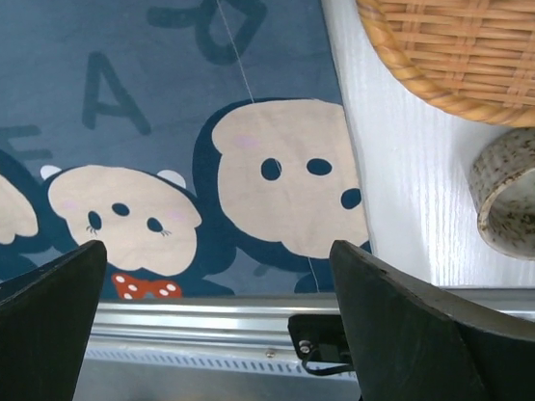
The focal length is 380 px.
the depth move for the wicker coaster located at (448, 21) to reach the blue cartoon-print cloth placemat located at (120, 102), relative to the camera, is farther
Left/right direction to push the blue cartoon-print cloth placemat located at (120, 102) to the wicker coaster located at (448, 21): right.
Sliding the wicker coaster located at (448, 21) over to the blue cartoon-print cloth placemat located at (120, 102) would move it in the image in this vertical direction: down.
